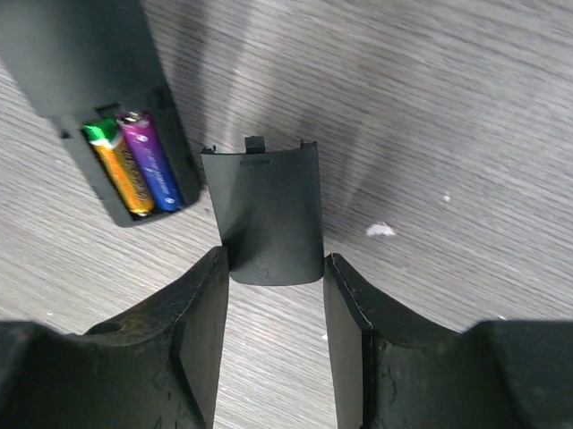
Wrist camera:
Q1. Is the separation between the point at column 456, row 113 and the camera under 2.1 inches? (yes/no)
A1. no

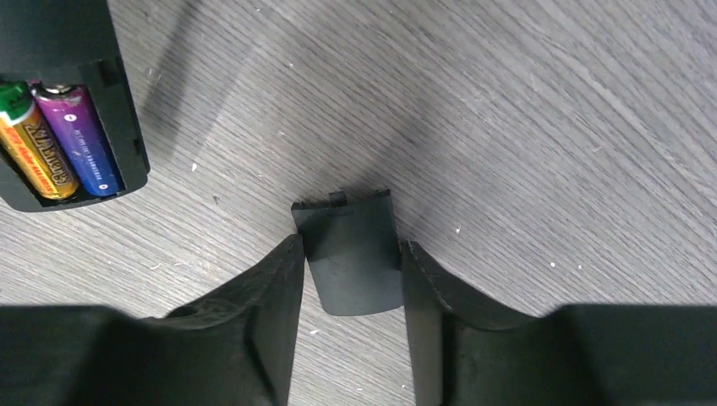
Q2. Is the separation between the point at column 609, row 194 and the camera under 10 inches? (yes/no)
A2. yes

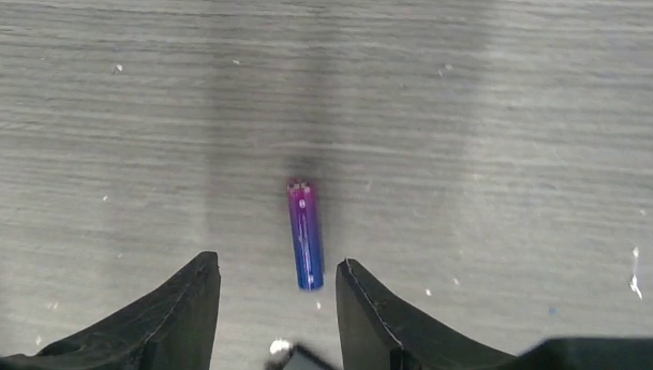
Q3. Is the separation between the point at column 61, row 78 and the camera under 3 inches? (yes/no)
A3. no

